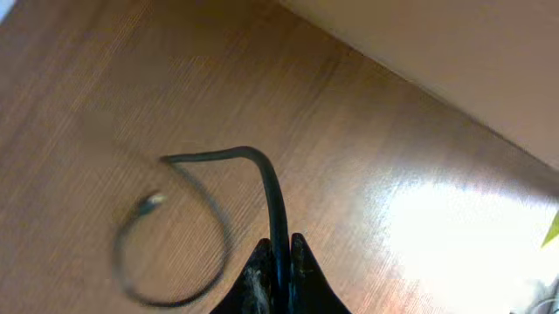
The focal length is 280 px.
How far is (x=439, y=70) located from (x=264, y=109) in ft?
0.757

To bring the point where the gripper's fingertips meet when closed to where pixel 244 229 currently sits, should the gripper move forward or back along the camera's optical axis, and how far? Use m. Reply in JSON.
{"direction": "forward", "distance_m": 0.284}

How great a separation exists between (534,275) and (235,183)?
1.473 ft

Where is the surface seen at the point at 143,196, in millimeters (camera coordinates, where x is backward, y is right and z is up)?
(-373, -176, -54)

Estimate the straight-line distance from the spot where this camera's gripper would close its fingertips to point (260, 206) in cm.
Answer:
29.0

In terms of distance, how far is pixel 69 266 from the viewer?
361 mm

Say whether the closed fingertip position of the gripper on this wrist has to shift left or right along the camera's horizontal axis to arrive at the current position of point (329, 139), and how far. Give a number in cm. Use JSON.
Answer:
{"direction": "right", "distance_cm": 7.3}

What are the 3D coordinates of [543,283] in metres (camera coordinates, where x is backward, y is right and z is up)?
(-0.405, 0.384, -0.183)

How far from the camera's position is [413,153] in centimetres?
40.2

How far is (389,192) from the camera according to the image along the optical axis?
0.396 m

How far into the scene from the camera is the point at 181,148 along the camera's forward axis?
38.1 centimetres

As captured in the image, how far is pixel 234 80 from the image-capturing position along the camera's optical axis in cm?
39.2

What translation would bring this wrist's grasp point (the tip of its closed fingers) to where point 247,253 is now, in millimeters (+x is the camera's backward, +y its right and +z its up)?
(-282, -39, -95)

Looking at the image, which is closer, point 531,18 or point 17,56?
point 531,18

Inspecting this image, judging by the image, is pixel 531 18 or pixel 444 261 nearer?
pixel 531 18

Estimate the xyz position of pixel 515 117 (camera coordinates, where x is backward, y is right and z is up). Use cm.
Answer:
(-35.9, 30.6, 4.9)

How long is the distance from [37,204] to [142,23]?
0.277m

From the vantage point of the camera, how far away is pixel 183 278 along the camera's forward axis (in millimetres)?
369

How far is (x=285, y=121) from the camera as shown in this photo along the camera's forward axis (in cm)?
39.3

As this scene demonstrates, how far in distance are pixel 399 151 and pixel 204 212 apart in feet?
0.928

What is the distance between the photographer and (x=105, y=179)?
14.63 inches

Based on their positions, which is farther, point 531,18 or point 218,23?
point 218,23

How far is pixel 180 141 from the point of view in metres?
0.381

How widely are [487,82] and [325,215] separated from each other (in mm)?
254

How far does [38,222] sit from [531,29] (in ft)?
1.894
